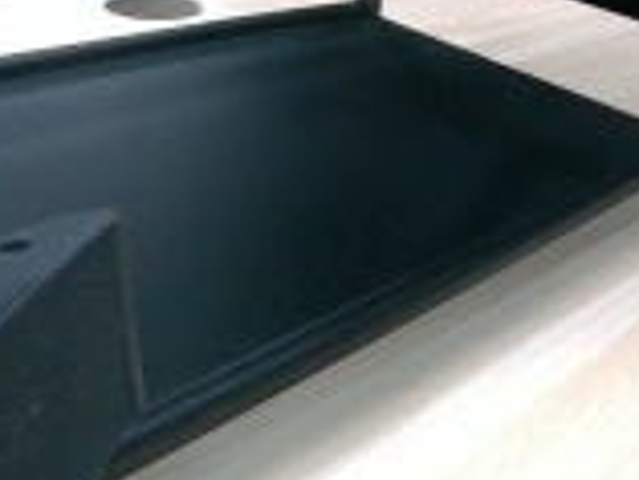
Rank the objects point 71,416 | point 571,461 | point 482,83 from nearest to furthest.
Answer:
1. point 71,416
2. point 571,461
3. point 482,83

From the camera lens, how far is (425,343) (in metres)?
0.245

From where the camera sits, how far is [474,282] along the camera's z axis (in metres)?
0.267

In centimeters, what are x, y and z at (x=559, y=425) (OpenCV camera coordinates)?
(6.0, 4.7, 21.9)

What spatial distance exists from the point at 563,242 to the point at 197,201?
12.2cm

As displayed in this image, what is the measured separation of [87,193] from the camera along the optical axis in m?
0.296

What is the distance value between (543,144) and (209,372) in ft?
0.585

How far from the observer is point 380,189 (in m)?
0.306

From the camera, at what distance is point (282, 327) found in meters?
0.238

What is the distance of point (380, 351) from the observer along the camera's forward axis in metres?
0.243

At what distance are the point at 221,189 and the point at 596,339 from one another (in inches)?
5.14

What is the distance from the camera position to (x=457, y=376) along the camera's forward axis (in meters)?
0.235

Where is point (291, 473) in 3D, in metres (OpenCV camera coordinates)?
(-0.005, 0.052, 0.205)

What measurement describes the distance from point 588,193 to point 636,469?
121 millimetres

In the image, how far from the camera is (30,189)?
29.6 centimetres

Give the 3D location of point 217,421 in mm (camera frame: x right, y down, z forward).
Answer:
(-22, 41, 212)

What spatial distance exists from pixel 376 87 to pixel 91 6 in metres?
0.188

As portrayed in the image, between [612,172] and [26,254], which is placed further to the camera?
[612,172]

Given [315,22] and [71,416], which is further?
[315,22]

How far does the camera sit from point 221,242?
27.3 centimetres

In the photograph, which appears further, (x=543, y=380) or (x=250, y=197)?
(x=250, y=197)

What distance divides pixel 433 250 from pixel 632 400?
0.252 ft

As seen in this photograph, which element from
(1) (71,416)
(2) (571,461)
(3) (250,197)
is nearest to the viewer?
(1) (71,416)
